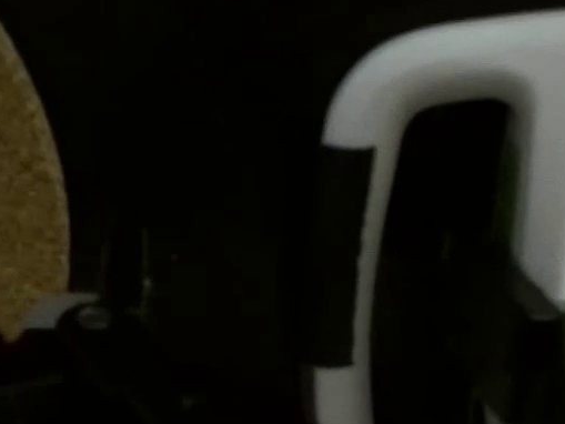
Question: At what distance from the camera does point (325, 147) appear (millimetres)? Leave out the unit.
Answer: 168

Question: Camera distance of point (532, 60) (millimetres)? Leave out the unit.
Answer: 157

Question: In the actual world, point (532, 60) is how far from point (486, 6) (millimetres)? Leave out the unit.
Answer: 23

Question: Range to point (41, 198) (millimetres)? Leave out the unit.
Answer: 170

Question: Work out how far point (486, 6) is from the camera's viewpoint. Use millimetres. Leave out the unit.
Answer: 174

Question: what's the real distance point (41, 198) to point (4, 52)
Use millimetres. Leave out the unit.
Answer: 32

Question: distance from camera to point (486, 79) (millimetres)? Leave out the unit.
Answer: 159

